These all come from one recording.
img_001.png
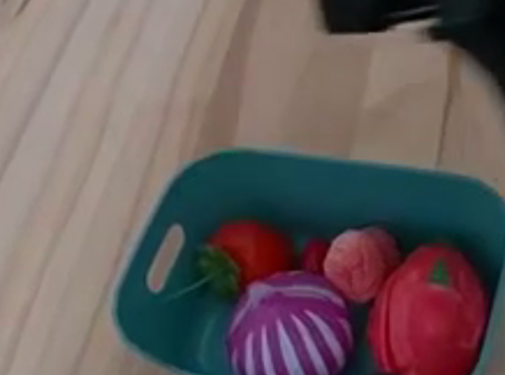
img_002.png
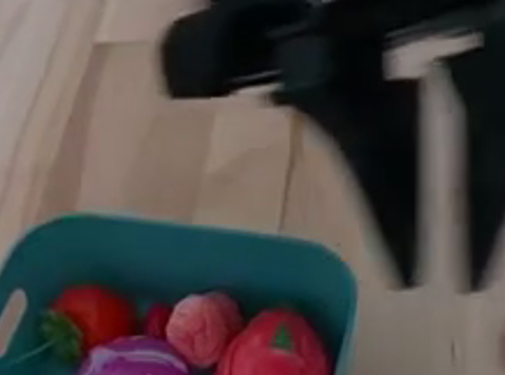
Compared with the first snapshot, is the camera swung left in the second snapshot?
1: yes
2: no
2

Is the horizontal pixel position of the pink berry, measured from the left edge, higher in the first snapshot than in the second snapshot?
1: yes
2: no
1

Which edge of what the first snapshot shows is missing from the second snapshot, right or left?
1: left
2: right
1

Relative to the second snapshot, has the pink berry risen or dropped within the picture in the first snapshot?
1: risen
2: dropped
1

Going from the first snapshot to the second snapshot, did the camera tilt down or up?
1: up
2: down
1

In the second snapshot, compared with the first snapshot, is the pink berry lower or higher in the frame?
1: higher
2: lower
2

